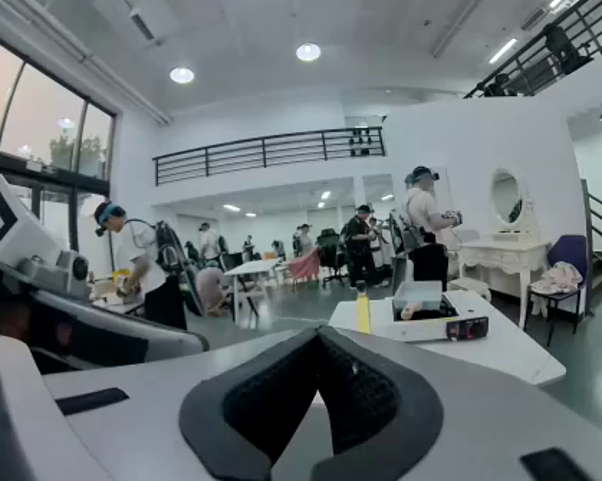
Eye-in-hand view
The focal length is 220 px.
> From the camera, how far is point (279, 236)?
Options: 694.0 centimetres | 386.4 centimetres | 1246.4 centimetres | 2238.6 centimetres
694.0 centimetres
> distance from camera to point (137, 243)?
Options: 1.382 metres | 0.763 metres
1.382 metres
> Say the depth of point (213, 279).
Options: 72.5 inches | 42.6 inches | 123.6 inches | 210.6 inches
123.6 inches
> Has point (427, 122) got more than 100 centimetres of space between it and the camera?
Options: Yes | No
Yes
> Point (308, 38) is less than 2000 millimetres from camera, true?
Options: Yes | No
No
